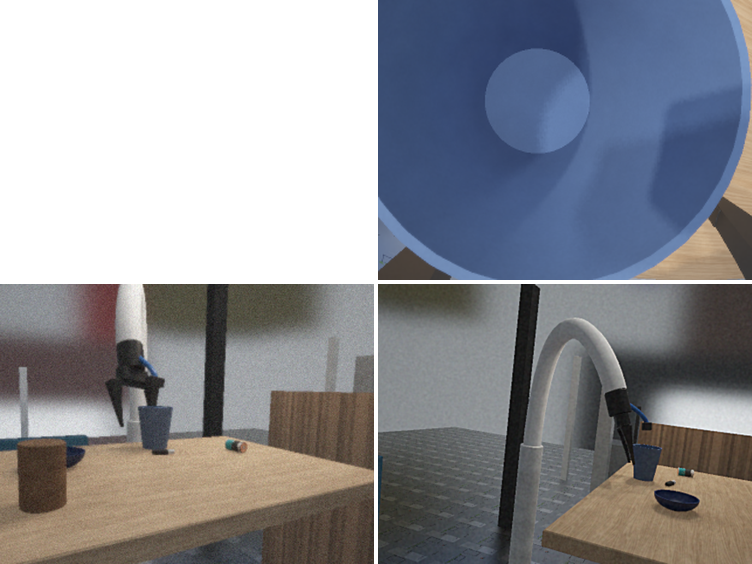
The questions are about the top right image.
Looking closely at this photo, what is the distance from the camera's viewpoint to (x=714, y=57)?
0.189 feet

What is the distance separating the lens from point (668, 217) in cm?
5.7

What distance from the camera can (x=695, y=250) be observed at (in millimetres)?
167

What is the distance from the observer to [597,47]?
111 mm

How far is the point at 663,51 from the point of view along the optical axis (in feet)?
0.249

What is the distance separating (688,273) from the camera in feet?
0.551

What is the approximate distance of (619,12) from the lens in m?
0.083

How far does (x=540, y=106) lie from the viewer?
0.142 metres

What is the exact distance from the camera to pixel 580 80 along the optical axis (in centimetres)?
14.3
